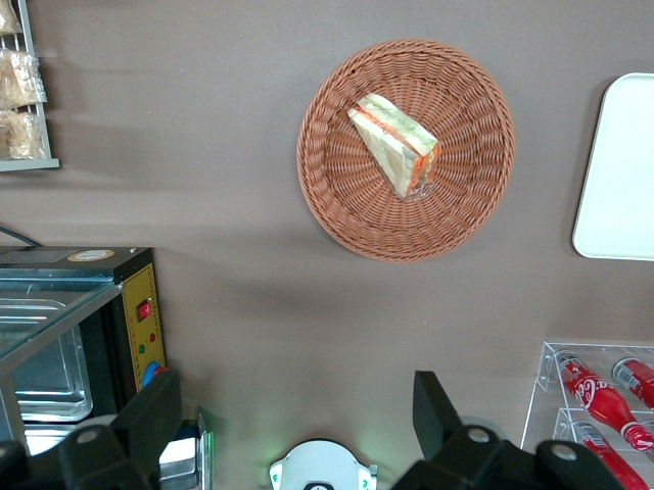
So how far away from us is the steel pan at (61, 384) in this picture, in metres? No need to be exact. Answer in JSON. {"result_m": 0.59}
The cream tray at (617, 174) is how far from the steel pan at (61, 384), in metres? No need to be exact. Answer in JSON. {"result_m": 0.89}
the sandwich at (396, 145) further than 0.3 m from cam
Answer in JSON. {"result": true}
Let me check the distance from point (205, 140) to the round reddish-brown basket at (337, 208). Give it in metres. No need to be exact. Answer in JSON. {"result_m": 0.22}
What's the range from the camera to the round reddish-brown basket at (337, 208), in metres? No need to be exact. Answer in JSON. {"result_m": 0.59}
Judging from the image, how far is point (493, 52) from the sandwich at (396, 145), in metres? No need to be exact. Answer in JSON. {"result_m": 0.22}
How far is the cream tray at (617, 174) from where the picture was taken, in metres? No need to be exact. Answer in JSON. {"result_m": 0.58}
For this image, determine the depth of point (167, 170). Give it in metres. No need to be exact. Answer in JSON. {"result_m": 0.60}
